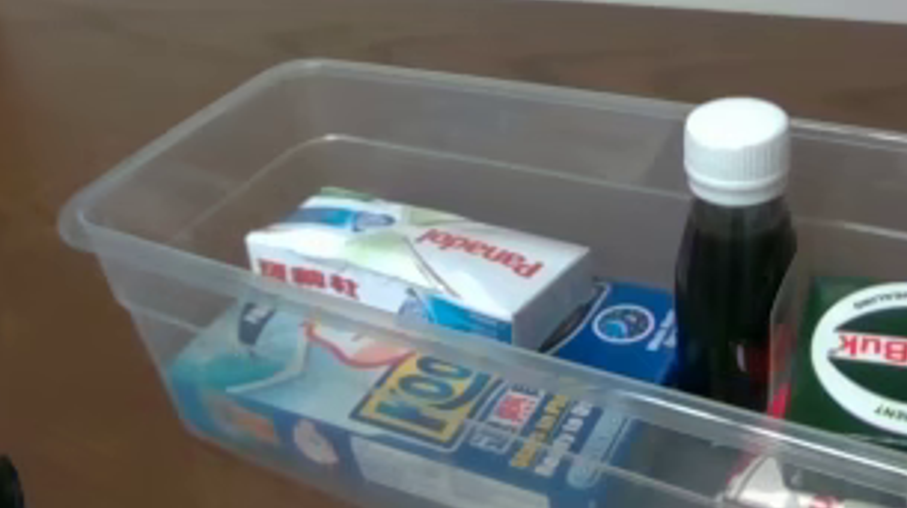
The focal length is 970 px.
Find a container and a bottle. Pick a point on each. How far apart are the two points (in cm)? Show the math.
Container: pixel (548, 161), depth ≈ 35.9 cm
Bottle: pixel (738, 233), depth ≈ 27.8 cm
Offset across the image ≈ 5.6 cm
Depth offset = 35.9 - 27.8 = 8.1 cm
Total distance = √(offset across the image² + depth offset²) = √(5.6² + 8.1²) = 9.8 cm
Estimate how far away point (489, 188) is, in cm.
38.0
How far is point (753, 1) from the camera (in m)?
0.621
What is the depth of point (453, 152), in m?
0.381
